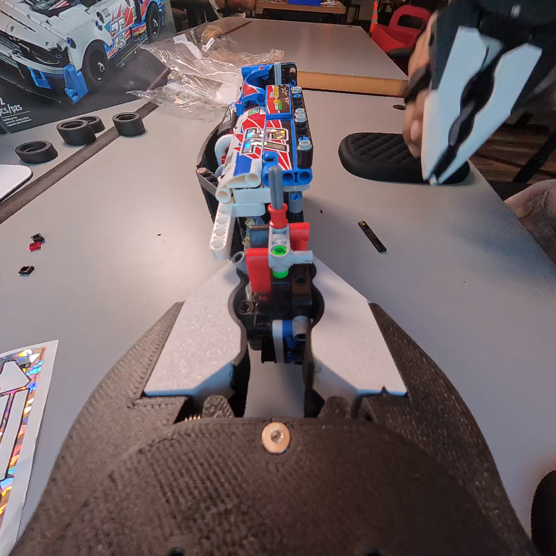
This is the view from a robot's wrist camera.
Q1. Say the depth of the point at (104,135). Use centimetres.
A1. around 38.9 centimetres

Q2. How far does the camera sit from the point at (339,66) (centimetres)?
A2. around 62.2 centimetres

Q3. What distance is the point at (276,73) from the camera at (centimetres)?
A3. around 17.9 centimetres

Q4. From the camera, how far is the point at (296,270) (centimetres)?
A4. around 10.0 centimetres

